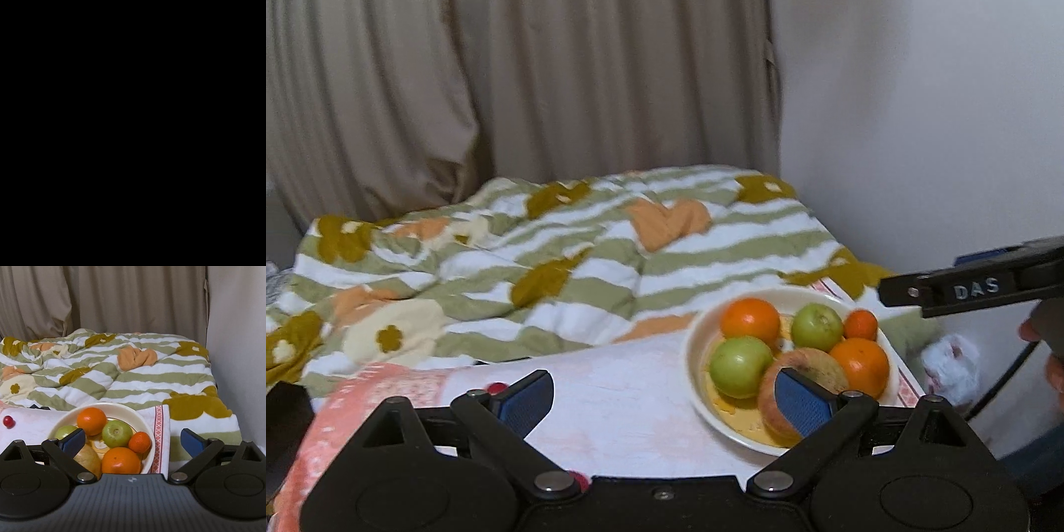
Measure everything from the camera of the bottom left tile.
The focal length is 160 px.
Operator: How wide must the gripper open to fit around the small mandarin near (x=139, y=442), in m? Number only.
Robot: 0.032
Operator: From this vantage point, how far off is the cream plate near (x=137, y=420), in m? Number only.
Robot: 0.291
